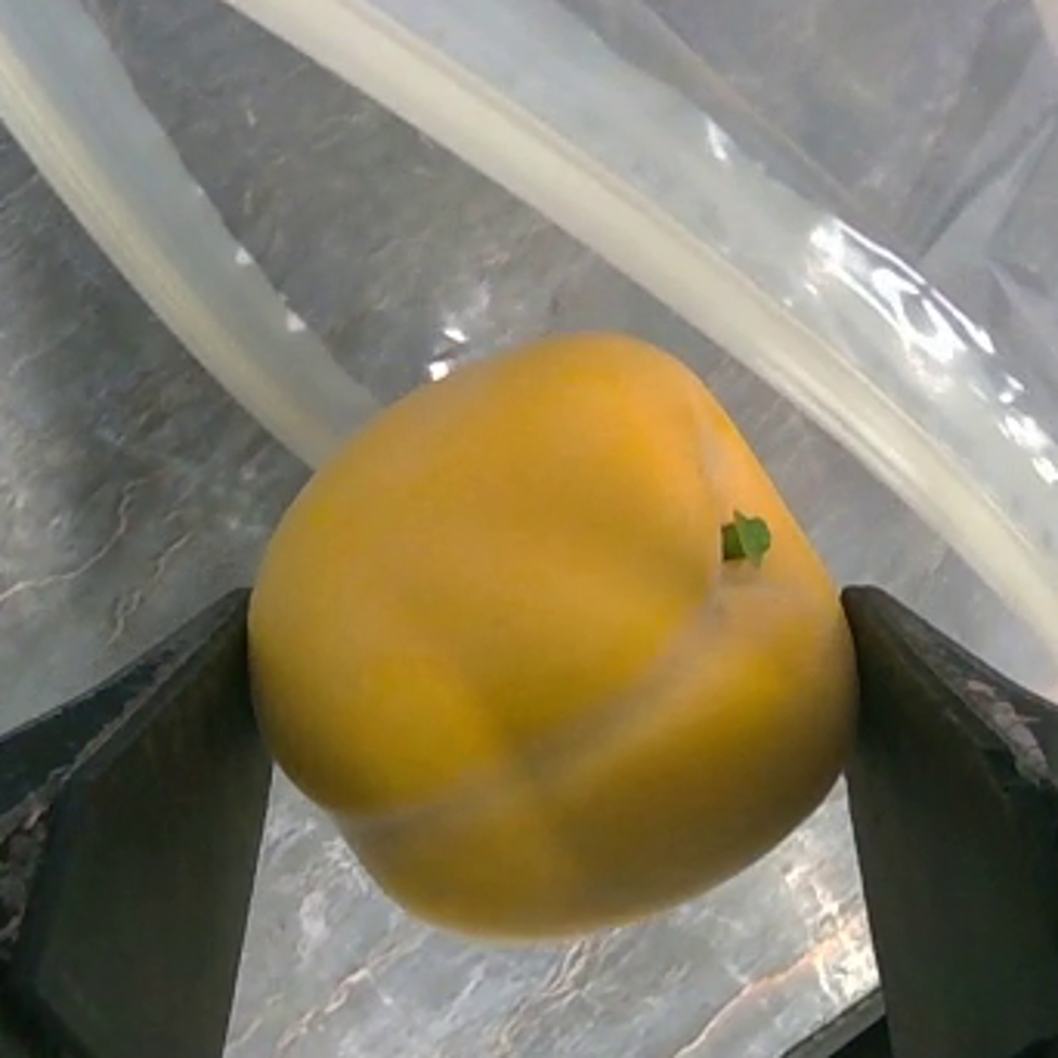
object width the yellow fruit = 2.2 inches
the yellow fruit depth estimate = 4.4 inches
